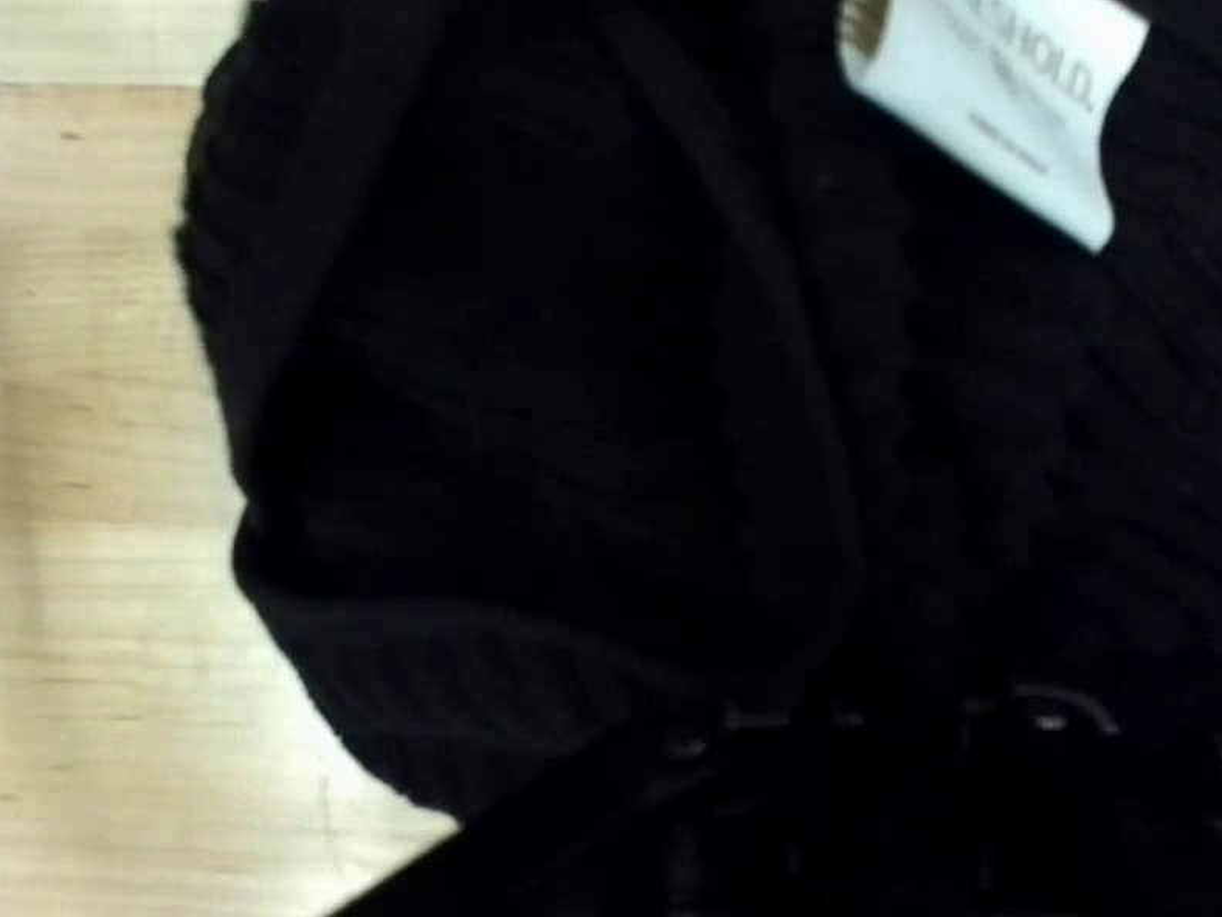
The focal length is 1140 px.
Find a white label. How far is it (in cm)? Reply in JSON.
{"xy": [994, 70], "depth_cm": 14.9}
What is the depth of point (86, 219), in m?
0.201
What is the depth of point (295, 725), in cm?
19.9
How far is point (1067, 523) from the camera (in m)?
0.156
